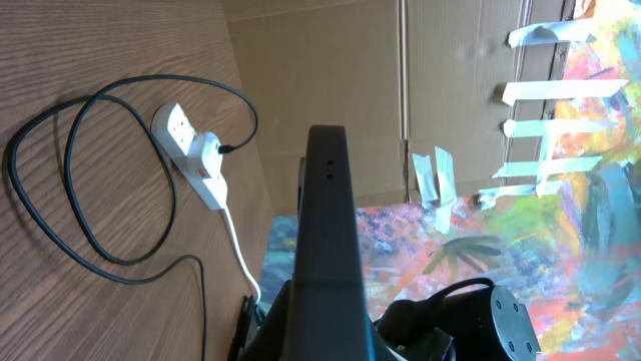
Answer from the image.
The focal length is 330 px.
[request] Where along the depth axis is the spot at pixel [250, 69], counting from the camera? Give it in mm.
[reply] 875 mm
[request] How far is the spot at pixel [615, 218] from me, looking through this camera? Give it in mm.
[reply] 1106 mm
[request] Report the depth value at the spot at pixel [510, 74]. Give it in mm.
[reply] 876 mm
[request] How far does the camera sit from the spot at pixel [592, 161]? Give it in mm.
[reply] 1006 mm
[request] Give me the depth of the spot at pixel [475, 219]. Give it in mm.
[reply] 1114 mm
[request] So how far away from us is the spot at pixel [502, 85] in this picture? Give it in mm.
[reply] 891 mm
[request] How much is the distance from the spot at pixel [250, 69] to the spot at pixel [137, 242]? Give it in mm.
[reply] 624 mm
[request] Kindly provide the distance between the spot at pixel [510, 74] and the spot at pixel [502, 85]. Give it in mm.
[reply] 33 mm
